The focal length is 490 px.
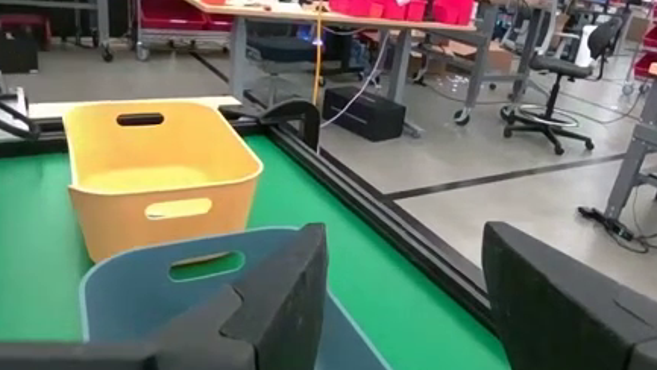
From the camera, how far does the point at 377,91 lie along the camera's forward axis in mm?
3289

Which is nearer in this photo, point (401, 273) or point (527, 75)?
point (401, 273)

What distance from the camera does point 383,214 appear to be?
1.549 feet

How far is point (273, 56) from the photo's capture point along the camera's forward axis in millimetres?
2985

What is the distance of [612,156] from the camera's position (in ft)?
10.395

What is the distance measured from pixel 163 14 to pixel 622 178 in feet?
10.408

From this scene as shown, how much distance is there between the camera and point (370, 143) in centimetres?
283.3

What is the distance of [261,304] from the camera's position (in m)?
0.069

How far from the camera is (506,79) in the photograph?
3.324 metres

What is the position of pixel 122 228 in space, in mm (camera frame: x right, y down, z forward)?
(-143, 30, 352)

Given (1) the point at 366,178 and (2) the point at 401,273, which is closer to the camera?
(2) the point at 401,273

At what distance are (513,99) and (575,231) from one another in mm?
1512

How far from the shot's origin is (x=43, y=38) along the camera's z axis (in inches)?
138.11

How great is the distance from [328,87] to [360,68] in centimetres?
30.6

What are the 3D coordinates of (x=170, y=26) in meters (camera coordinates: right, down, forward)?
(-1.154, -1.166, 3.595)

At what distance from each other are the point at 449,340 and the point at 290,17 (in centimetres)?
213.0

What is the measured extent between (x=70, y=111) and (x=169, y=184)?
11.0 cm

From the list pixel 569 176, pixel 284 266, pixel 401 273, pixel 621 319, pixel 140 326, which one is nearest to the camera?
pixel 621 319

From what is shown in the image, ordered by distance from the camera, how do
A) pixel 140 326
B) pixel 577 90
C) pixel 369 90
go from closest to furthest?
1. pixel 140 326
2. pixel 369 90
3. pixel 577 90

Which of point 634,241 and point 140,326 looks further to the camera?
point 634,241

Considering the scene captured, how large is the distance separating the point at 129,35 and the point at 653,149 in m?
3.466

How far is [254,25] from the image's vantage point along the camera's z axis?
2798 mm

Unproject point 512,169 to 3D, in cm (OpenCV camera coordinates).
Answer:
(106.6, -9.3, 278.1)
